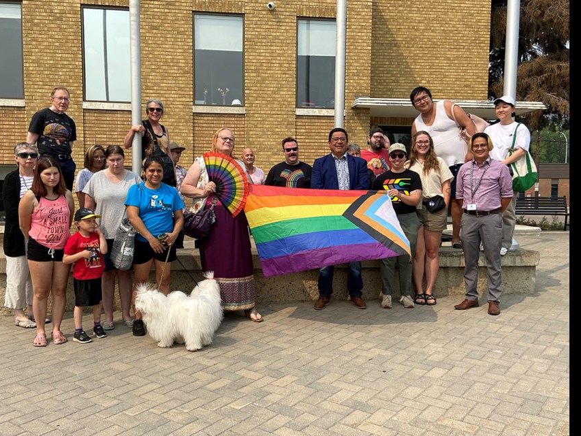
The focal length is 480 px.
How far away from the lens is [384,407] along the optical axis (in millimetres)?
3582

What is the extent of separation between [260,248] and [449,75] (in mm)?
11098

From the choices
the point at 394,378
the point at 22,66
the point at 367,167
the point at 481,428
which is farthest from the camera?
the point at 22,66

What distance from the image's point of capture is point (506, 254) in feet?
23.3

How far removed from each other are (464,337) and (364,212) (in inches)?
69.3

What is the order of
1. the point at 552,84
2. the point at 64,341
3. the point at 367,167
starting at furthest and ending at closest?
the point at 552,84, the point at 367,167, the point at 64,341

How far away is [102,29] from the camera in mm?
12093

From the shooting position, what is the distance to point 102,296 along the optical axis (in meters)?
5.46

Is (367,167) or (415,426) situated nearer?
(415,426)

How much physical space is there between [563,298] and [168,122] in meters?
9.49

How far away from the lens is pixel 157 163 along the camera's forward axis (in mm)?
5038

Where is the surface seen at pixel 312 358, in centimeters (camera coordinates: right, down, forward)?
(21, 135, 458)

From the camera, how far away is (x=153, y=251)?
528 cm

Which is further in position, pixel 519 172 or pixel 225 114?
pixel 225 114

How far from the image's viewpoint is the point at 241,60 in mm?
12746

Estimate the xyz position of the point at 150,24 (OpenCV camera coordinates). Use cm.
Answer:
(-353, -488, 1196)

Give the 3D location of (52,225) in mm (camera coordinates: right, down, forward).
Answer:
(-2402, 79, 4776)

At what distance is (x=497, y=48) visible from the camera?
19.5 meters

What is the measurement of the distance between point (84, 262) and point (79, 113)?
833cm

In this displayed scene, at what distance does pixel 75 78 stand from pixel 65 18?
1.46m

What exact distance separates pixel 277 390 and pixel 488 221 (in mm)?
3576

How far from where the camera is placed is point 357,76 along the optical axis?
12843 mm

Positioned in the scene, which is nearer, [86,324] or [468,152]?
[86,324]
